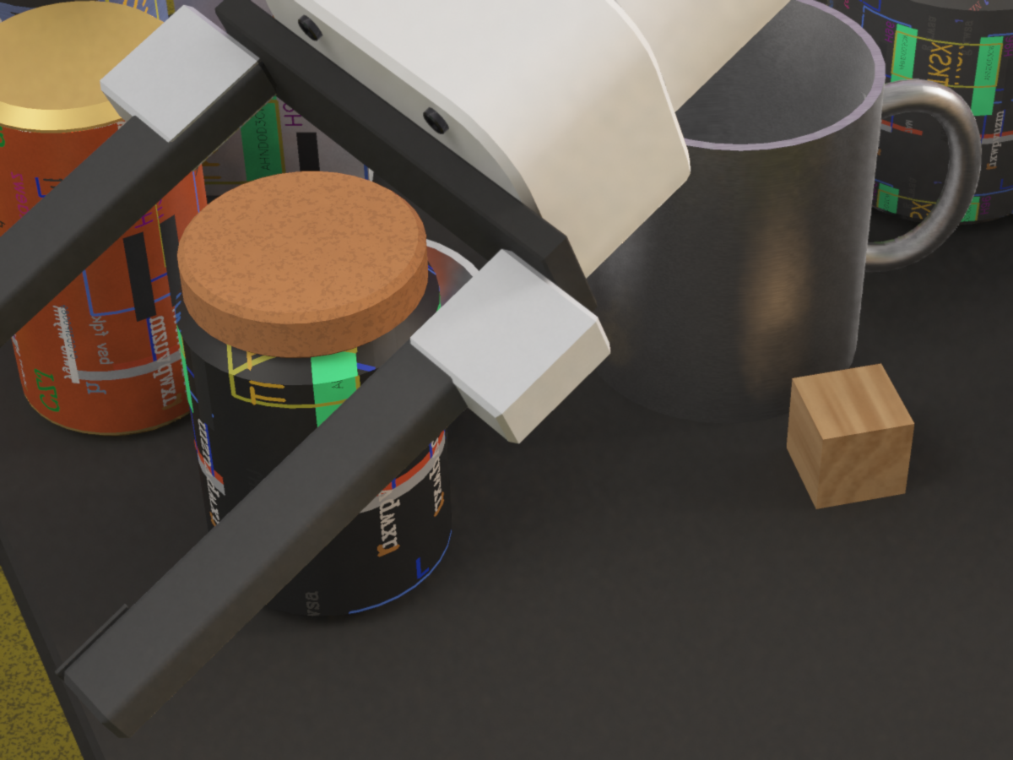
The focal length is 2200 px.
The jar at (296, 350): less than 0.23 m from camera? no
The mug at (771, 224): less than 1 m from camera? yes
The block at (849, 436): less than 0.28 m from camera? no
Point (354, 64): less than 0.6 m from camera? yes
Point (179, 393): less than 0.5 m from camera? no
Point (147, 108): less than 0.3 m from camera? no
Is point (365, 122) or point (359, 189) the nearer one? Point (365, 122) is the nearer one.
